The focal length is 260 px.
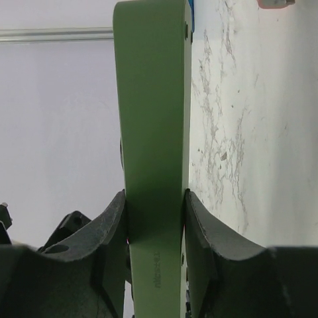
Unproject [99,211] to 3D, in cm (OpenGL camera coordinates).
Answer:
(-19.6, -17.0, -85.1)

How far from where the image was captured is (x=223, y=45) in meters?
0.311

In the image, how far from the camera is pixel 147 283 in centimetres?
12.2

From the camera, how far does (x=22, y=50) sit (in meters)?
0.801

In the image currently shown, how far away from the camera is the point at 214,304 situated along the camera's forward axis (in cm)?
6.2

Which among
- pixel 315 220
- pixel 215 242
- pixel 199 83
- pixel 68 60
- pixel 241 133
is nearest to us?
pixel 215 242

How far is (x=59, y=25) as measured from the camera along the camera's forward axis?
2.532 ft

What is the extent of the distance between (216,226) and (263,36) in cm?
19.3

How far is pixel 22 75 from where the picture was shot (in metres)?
0.805

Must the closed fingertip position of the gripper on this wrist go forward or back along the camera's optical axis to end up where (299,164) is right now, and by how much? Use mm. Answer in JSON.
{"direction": "forward", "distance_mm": 35}

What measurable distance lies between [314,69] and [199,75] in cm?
27.6

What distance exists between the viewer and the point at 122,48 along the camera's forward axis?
8.3 centimetres

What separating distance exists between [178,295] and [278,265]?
0.102 meters

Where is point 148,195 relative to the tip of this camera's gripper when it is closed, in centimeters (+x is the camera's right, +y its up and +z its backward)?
(-0.4, 0.7, 4.5)

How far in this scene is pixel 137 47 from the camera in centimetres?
8.3

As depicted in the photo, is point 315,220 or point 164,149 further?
point 315,220

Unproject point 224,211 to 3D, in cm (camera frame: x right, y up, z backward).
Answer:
(8.9, -7.1, -35.1)

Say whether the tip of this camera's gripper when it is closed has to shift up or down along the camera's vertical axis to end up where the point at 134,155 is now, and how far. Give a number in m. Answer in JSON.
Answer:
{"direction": "up", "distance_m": 0.022}

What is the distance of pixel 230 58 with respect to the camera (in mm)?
291

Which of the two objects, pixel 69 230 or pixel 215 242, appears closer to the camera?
pixel 215 242

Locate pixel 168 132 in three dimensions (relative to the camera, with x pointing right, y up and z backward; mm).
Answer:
(3, 10, -92)

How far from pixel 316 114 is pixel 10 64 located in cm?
88.8

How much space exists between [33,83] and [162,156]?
850mm

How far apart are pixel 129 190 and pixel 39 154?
81.0 centimetres

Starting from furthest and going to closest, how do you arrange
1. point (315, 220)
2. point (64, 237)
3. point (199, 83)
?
point (199, 83) > point (64, 237) > point (315, 220)

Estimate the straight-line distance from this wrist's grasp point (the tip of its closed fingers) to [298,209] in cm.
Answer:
11.2

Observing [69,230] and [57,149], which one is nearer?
[69,230]
